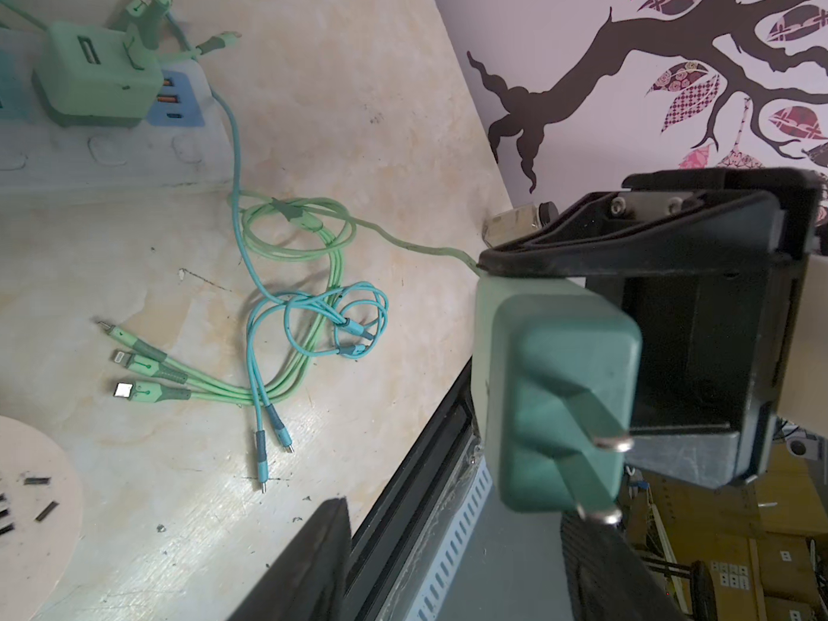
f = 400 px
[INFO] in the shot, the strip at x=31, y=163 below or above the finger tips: Above
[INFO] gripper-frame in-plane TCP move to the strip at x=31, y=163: Left: 0.21 meters / up: 0.05 meters
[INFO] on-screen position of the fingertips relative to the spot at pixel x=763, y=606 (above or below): Above
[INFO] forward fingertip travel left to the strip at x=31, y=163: 0.14 meters
